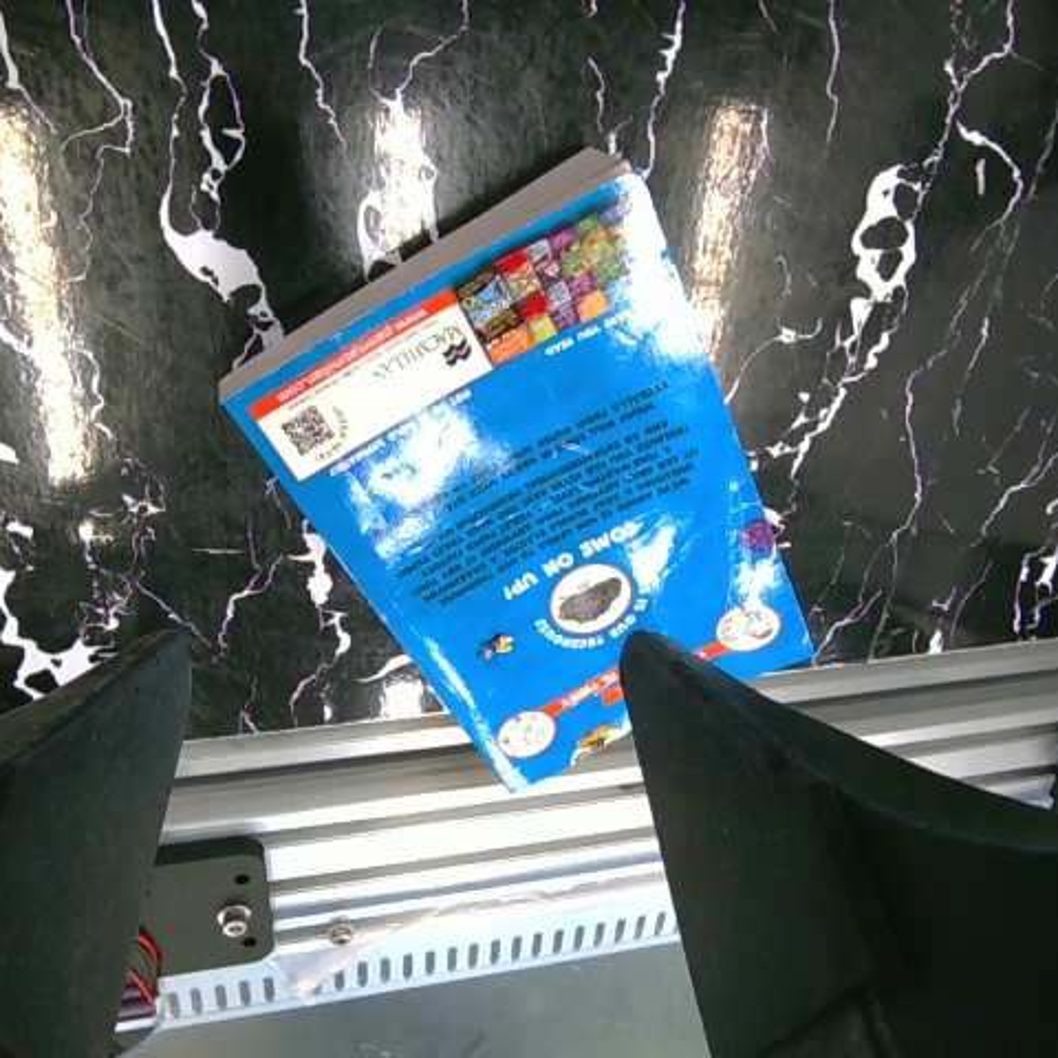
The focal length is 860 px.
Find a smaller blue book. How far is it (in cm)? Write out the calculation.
Position in the image: (501, 430)
Edges: (374, 604), (718, 390)
Size in pixels = √((718 − 374)² + (604 − 390)²) = 405 px
True size ≈ 12.7 cm
Distance = focal length × true size ÷ size in pixels = 860 × 12.7 ÷ 405 = 27.0 cm
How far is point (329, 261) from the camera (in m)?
0.252
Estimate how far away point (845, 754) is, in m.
0.091
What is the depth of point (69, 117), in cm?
22.1
